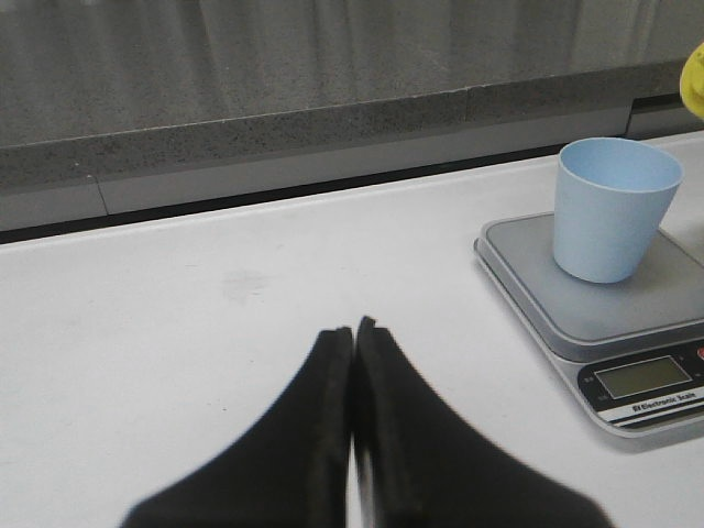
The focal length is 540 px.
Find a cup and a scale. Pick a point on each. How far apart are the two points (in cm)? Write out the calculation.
Cup: at (605, 239), depth ≈ 36.1 cm
Scale: at (624, 341), depth ≈ 34.9 cm
Gap in the image plane ≈ 6.6 cm
Depth gap = 36.1 - 34.9 = 1.2 cm
Distance = sqrt(gap in the image plane^2 + depth gap^2) = sqrt(6.6^2 + 1.2^2) = 6.7 cm
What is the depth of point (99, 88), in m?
0.598
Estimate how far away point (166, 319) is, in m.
0.428
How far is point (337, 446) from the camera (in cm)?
7.6
